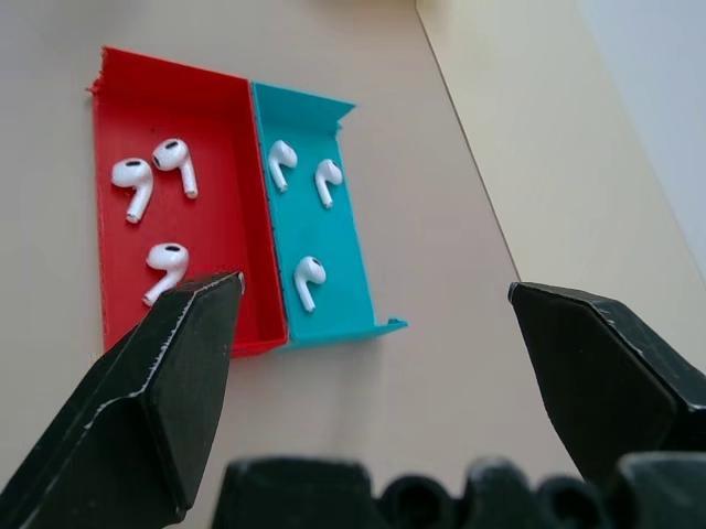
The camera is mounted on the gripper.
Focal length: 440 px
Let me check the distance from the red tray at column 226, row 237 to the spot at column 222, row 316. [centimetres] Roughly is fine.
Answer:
Approximately 16cm.
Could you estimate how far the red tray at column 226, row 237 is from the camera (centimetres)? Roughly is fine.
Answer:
Close to 24cm.
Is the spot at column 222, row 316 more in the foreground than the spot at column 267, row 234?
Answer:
Yep.
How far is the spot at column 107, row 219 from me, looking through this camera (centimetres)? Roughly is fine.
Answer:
Roughly 21cm from the viewpoint.
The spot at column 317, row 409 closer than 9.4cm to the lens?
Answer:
Nope.
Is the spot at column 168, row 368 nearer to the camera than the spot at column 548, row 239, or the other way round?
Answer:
The spot at column 168, row 368.
